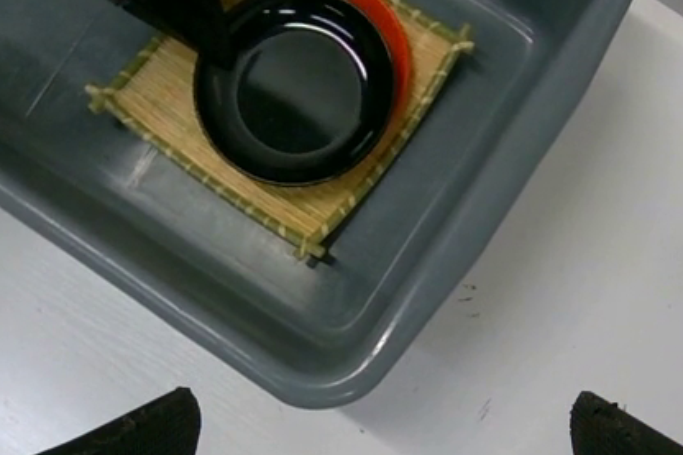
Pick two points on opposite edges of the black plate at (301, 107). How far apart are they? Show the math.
Real span ≈ 15.0 cm
Edge pixels: (243, 169), (350, 6)
Apparent span = sqrt((350 - 243)^2 + (169 - 6)^2) = 195 px
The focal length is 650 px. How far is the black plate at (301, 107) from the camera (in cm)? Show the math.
Distance from the camera = focal length * real span / apparent span = 650 * 15.0 / 195 = 50.0 cm
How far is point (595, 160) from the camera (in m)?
0.53
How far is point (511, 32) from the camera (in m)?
0.52
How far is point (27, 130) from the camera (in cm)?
51.3
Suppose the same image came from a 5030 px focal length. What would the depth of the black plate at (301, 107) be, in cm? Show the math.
Distance from the camera = focal length * real span / apparent span = 5030 * 15.0 / 195 = 386.9 cm
